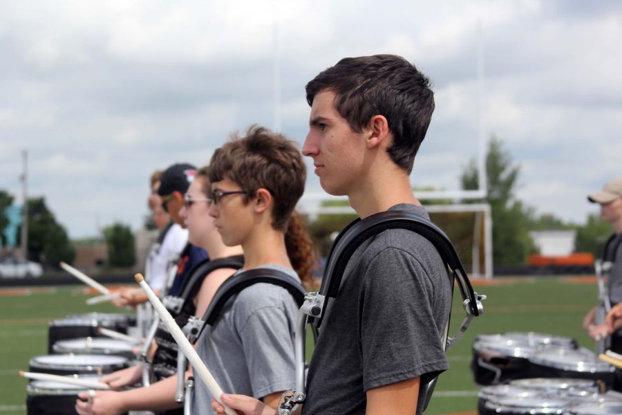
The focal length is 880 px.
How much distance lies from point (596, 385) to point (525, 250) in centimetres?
6439

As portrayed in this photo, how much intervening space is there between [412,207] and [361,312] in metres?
0.27

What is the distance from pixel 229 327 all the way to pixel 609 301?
4.19 metres

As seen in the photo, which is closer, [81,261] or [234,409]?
[234,409]

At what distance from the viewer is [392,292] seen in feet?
5.86

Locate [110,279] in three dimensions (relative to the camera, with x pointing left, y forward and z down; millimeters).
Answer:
(8952, 39031, 3220)

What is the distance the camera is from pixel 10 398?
892cm

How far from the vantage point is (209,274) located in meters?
3.35

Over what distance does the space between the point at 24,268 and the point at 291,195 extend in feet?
166

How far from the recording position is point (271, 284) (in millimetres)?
2773

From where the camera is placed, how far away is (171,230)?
6.19 m

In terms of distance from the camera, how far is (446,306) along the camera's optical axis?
6.35 feet

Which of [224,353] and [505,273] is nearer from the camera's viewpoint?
[224,353]

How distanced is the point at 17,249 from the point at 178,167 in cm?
6771

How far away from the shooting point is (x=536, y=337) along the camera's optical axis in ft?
20.0

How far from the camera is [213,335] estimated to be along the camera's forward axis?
278 centimetres

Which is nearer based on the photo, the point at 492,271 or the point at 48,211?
the point at 492,271

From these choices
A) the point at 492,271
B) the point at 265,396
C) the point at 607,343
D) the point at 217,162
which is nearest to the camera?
the point at 265,396

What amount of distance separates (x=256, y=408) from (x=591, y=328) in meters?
4.30

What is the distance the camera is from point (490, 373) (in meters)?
5.54

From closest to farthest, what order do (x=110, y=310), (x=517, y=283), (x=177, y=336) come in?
(x=177, y=336) → (x=110, y=310) → (x=517, y=283)

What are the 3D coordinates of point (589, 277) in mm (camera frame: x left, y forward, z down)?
(-13519, 42438, 3401)

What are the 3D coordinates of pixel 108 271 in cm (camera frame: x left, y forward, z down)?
(1311, 5659, 413)
